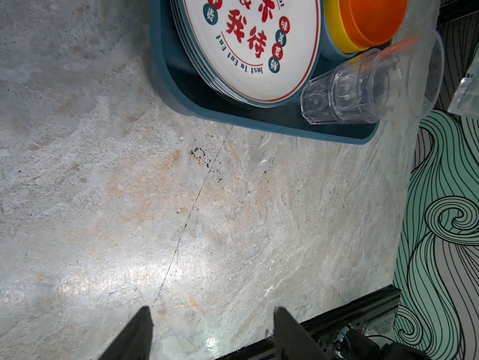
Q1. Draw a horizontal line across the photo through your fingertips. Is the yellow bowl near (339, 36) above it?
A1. Yes.

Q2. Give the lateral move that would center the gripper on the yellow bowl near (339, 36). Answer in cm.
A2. Looks like 17.2 cm right.

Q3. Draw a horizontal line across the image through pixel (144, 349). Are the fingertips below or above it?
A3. In the image, the fingertips are above pixel (144, 349).

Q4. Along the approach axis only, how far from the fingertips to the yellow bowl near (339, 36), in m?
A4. Looks like 0.272 m.

